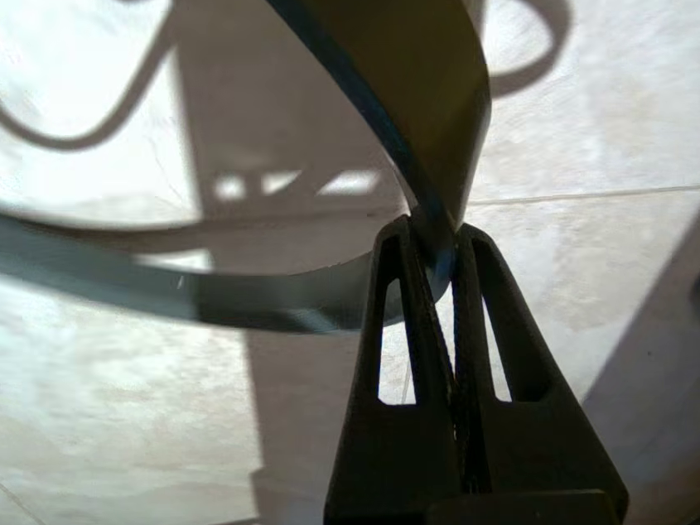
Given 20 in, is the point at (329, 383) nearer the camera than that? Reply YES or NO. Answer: YES
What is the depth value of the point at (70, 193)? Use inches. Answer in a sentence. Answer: The z-distance from the camera to the point at (70, 193) is 9.4 in.
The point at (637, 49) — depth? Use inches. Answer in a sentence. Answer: The camera is separated from the point at (637, 49) by 9.0 in.
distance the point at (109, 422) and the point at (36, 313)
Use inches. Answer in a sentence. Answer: Between the point at (109, 422) and the point at (36, 313), the distance is 4.2 in.
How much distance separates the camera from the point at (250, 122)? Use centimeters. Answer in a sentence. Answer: The distance between the lens and the point at (250, 122) is 22.7 cm.
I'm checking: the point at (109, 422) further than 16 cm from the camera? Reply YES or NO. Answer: YES
